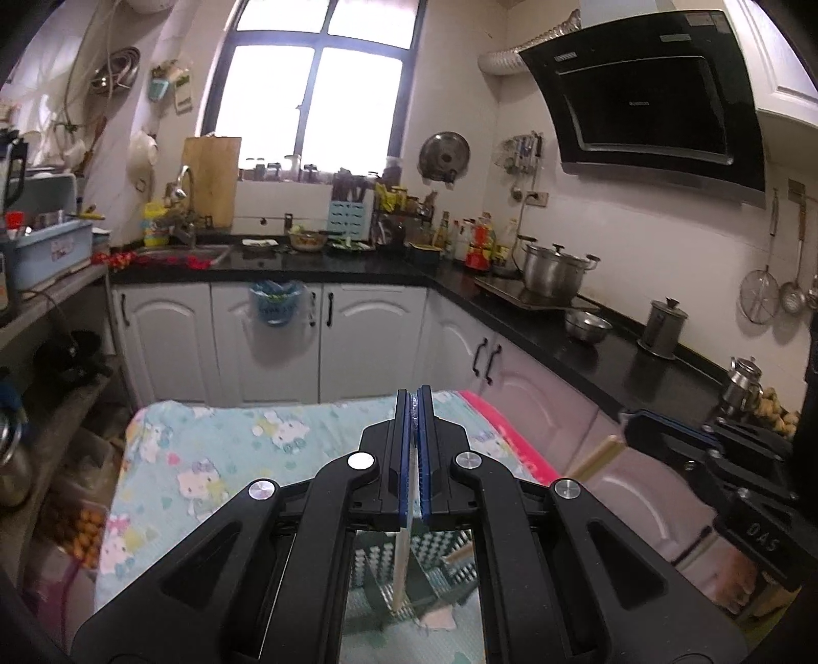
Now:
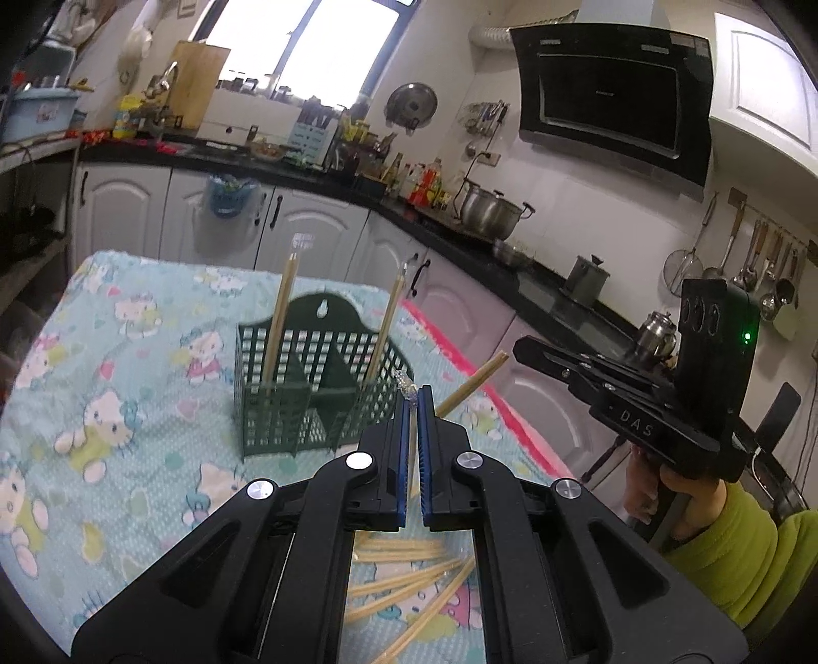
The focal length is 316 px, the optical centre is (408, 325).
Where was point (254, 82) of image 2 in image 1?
[277, 166]
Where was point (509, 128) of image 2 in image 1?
[550, 161]
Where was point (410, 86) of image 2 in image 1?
[437, 137]
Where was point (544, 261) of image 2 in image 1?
[615, 307]
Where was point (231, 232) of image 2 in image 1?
[288, 337]
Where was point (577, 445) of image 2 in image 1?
[664, 537]
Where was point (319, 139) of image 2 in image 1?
[359, 214]
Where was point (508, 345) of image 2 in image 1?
[593, 441]
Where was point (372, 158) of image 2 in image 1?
[419, 223]
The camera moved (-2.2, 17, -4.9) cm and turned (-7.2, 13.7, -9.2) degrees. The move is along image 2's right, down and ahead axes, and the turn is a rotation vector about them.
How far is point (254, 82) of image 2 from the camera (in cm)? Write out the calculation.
Match in image 1: (277, 166)
Lens distortion: too large to triangulate
Depth ≈ 111.1 cm
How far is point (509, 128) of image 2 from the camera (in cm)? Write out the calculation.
Match in image 1: (550, 161)
Lens distortion: too large to triangulate
Depth ≈ 136.4 cm
